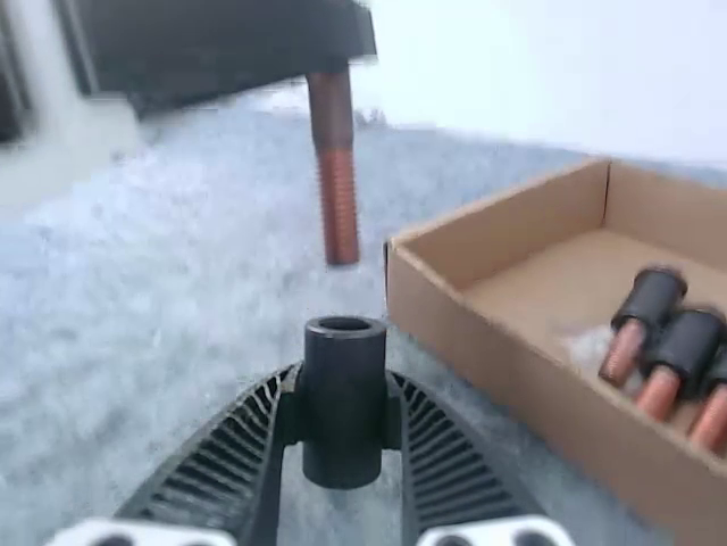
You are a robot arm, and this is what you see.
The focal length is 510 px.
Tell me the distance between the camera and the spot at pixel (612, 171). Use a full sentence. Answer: The spot at pixel (612, 171) has a depth from the camera of 29.6 centimeters.
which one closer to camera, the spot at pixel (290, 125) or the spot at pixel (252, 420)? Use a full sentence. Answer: Between the spot at pixel (290, 125) and the spot at pixel (252, 420), the one that comes first in depth is the spot at pixel (252, 420).
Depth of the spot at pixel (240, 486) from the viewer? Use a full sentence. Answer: Relative to the camera, the spot at pixel (240, 486) sits at a depth of 8.6 centimeters.
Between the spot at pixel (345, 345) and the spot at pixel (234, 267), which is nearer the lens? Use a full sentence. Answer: From the camera's viewpoint, the closer of the spot at pixel (234, 267) and the spot at pixel (345, 345) is the spot at pixel (345, 345).
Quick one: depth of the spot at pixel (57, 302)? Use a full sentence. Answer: From the look of it, the spot at pixel (57, 302) is 26.5 centimeters from the camera.
